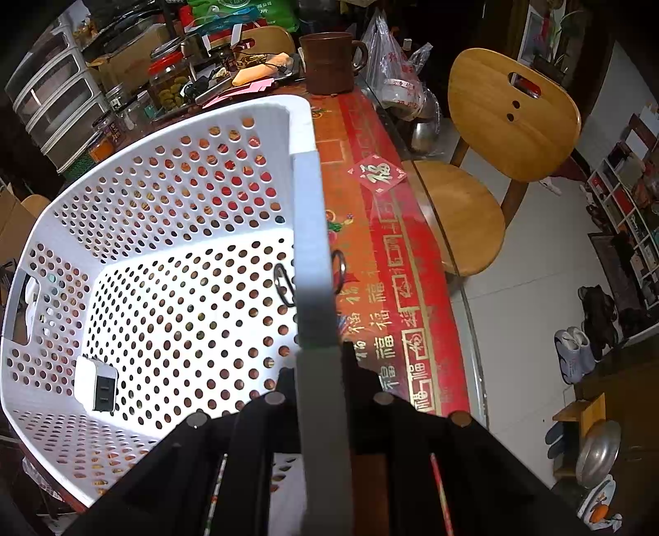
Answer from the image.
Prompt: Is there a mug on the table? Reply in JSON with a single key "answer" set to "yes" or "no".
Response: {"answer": "yes"}

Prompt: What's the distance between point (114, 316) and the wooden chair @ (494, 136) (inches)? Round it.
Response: 36 inches.

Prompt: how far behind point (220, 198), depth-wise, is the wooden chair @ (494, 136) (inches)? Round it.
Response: 13 inches.

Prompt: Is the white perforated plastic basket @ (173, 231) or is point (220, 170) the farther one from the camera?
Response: The white perforated plastic basket @ (173, 231).

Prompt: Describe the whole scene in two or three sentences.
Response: A cluttered indoor room is seen from above a table with a red, patterned festive covering, where a large white plastic basket full of holes holds a small white object. Jars, a brown mug and other household items crowd the far end of the table, with a wooden chair beside it. Shoes and a shelf stand on and around the pale tiled floor to the right, and black gripper parts show at the bottom.

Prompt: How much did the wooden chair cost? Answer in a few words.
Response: Can't tell from the photo.

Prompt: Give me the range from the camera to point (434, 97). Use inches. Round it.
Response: 24 inches.

